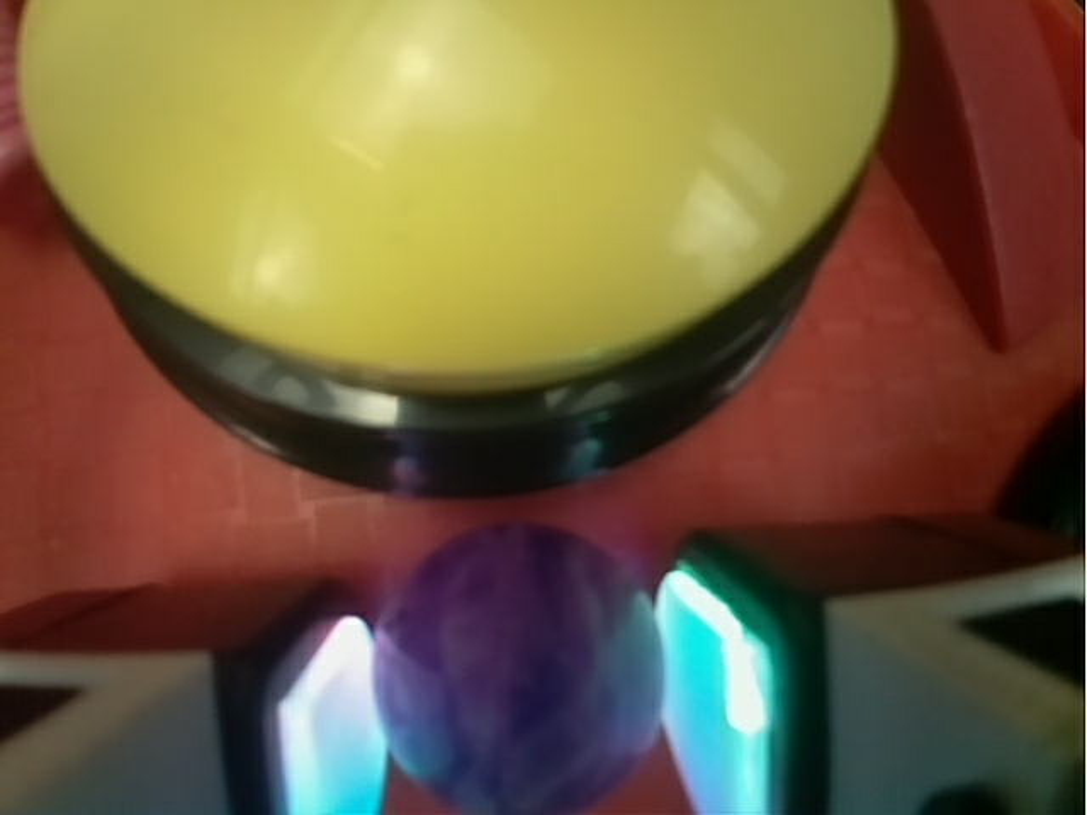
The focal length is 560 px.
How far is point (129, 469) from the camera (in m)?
0.066
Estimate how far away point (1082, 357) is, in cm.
7.5
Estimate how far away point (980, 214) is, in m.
0.066
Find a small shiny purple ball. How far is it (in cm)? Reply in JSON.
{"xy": [518, 674], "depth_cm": 4.2}
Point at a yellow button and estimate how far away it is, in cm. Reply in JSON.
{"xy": [447, 194], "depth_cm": 3.4}
